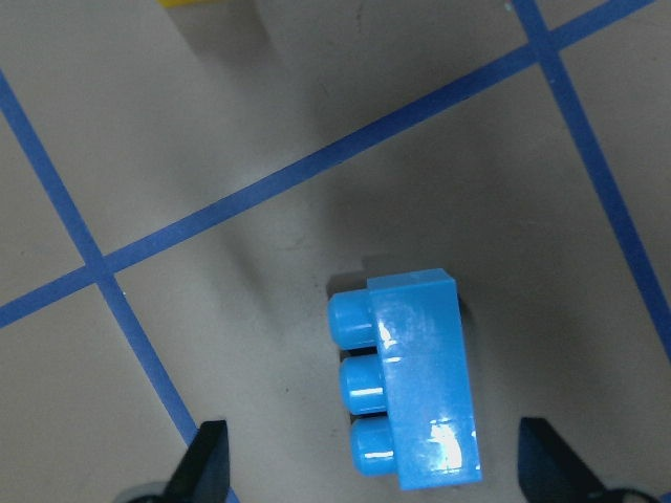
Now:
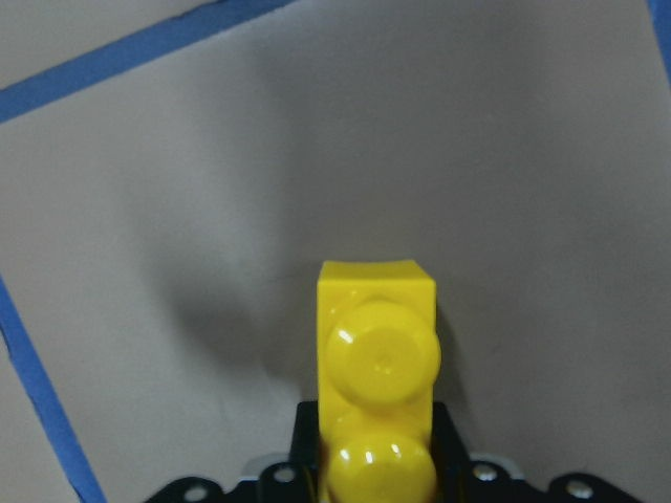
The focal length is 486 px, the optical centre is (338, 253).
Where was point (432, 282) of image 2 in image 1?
moved
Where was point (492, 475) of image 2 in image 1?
on the gripper
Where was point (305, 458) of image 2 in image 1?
on the gripper
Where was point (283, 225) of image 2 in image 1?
out of view
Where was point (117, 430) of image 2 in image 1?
out of view
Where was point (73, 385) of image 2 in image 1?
out of view
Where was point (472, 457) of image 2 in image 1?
on the gripper
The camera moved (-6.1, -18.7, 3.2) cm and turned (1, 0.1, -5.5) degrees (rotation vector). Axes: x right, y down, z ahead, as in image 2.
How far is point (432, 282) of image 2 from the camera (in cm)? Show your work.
Same point in image 1: it moved, so can't triangulate
Depth by eye ≈ 12.6 cm
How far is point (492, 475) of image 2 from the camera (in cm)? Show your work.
Same point in image 1: it moves with the camera, so can't triangulate
Depth by eye ≈ 11.1 cm
